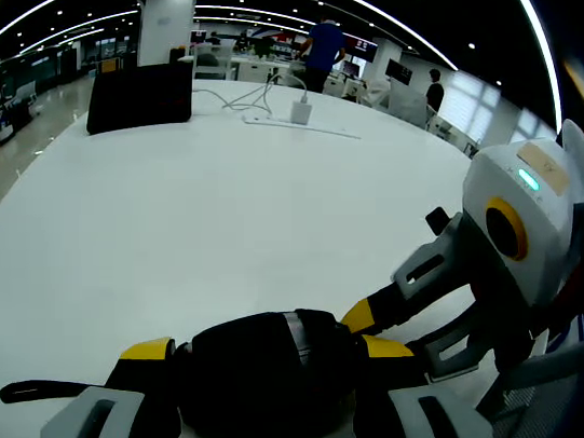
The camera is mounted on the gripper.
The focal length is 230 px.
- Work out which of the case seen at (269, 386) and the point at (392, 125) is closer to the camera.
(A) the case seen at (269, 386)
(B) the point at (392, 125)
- (A)
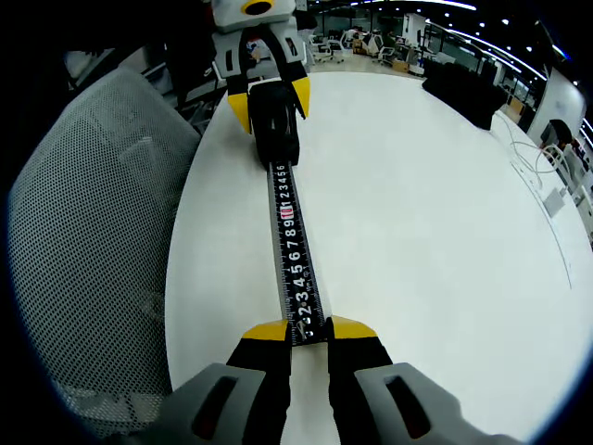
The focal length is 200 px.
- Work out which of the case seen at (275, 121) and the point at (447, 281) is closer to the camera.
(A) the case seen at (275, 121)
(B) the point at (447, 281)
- (B)
